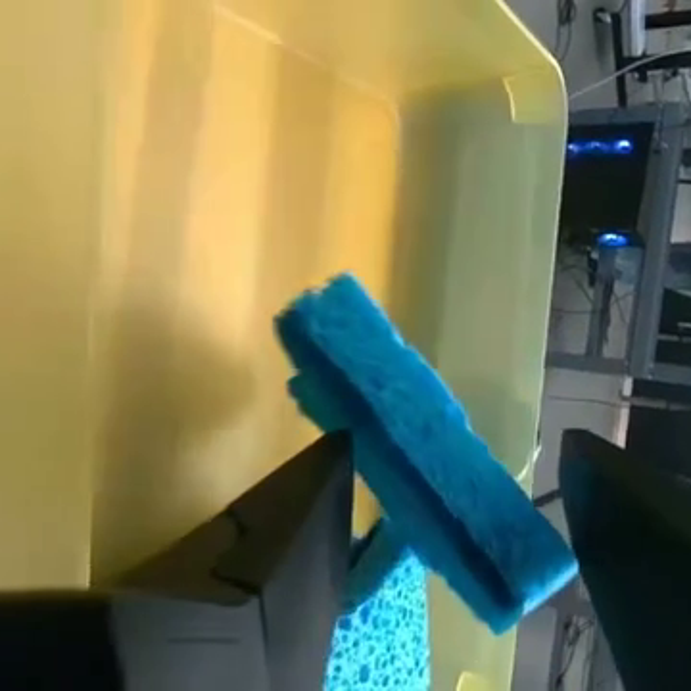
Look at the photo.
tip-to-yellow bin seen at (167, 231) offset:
Left: 2.9 inches, up: 1.1 inches, forward: 2.5 inches
